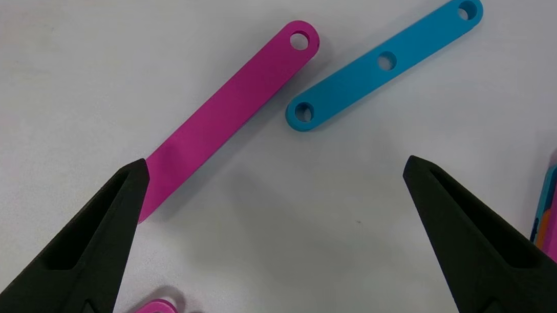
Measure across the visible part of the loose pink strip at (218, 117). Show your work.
Actual span ≈ 2.0 cm
Endpoints: (204, 103), (234, 133)
Span in pixels = √((234 - 204)² + (133 - 103)²) = 42 px
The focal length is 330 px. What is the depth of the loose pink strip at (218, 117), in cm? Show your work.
Distance from the camera = focal length · actual span / span in pixels = 330 · 2.0 / 42 = 15.7 cm
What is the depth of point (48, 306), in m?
0.068
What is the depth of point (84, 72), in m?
0.167
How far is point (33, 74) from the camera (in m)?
0.166
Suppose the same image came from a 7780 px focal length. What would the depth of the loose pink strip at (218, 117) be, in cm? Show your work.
Distance from the camera = focal length · actual span / span in pixels = 7780 · 2.0 / 42 = 370.5 cm
